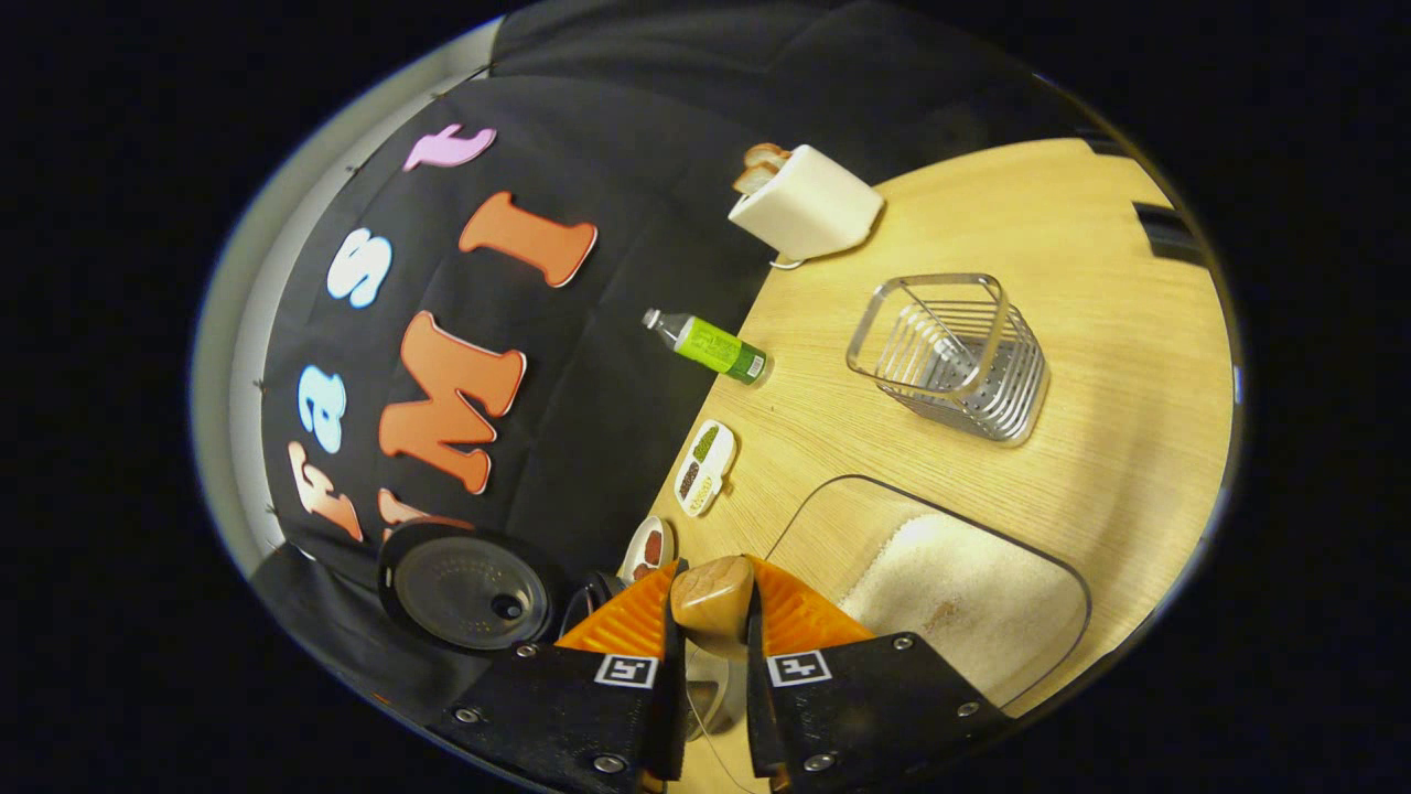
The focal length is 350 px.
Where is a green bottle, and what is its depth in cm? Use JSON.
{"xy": [712, 346], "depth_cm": 49.0}
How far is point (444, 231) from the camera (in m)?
0.518
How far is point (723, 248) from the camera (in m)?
0.721
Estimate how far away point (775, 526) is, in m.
0.364
